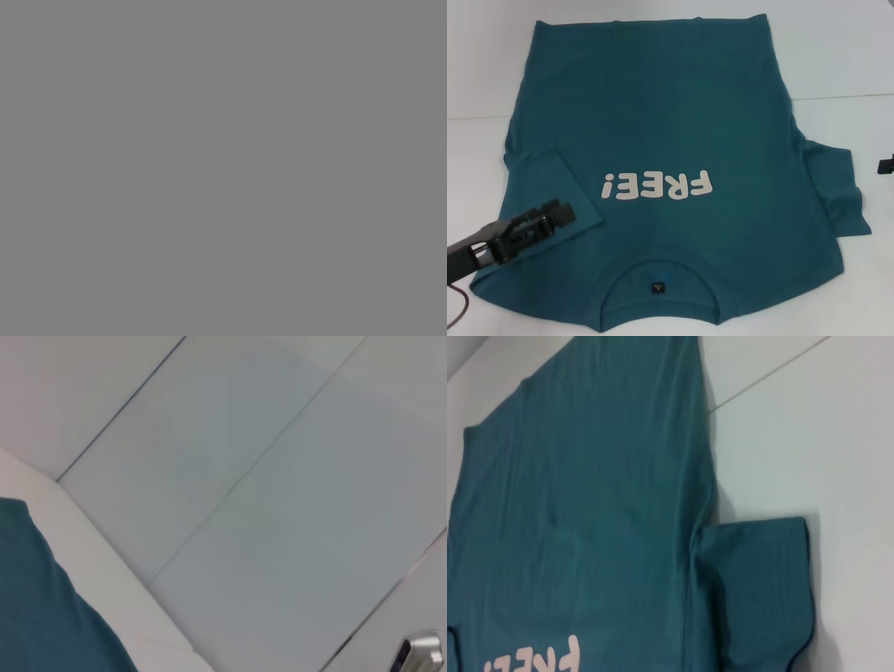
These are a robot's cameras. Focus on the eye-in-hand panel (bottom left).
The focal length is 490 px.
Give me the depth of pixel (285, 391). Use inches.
~42.1 inches
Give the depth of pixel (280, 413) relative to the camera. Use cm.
~105.8 centimeters
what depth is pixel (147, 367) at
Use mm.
~1200 millimeters
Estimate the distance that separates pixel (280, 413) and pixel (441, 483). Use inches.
~13.9 inches
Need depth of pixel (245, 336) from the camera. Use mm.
~1148 millimeters
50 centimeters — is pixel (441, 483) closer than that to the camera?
nope
